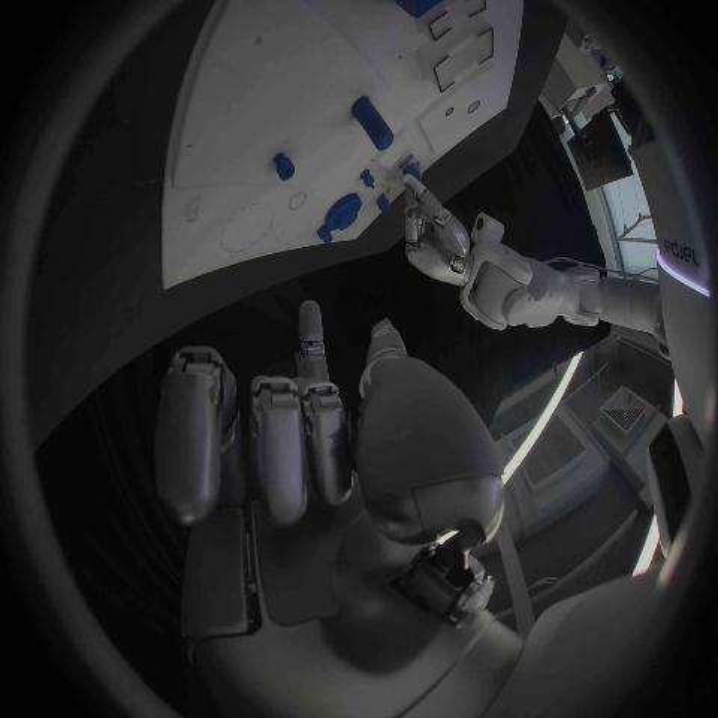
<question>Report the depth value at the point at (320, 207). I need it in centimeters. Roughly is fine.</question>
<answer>roughly 24 cm</answer>
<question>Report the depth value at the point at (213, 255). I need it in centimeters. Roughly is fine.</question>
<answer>roughly 17 cm</answer>
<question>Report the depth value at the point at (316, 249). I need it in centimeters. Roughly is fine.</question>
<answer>roughly 36 cm</answer>
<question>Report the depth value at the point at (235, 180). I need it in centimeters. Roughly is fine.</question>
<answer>roughly 11 cm</answer>
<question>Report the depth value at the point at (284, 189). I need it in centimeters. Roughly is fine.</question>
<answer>roughly 17 cm</answer>
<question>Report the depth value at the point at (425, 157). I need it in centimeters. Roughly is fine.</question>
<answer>roughly 26 cm</answer>
